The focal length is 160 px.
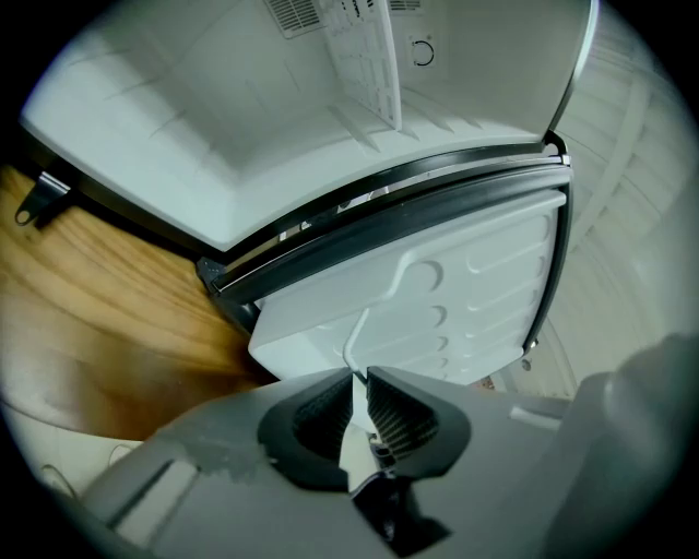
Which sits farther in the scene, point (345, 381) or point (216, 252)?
point (216, 252)

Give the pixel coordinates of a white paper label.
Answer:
[367,56]

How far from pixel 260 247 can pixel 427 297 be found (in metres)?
0.19

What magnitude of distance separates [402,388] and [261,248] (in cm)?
17.8

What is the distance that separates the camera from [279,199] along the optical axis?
0.14 metres

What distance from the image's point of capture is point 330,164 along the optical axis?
0.431 feet

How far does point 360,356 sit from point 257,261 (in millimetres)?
175

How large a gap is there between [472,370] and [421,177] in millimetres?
365

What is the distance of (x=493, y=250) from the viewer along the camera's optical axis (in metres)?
0.15

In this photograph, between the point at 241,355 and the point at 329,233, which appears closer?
the point at 329,233

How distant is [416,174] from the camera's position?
132 millimetres

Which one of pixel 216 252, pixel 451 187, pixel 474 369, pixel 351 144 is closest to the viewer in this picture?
pixel 451 187

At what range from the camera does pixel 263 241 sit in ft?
0.51

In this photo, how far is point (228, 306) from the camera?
14.8 centimetres

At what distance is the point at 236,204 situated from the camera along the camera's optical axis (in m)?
0.15

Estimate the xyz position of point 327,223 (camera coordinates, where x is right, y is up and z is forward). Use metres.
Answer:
(-0.024, 0.050, 0.130)

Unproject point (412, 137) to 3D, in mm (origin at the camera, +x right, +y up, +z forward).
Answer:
(53, 139, 120)

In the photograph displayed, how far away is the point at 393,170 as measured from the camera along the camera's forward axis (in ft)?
0.43
